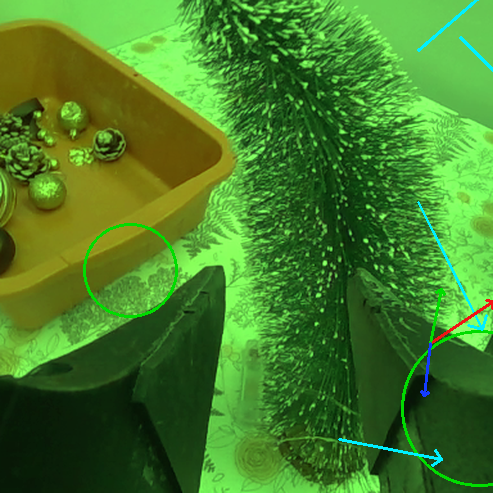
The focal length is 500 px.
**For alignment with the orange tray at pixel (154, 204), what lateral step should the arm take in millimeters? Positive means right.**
-118

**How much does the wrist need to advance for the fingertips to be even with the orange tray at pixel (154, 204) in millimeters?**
207

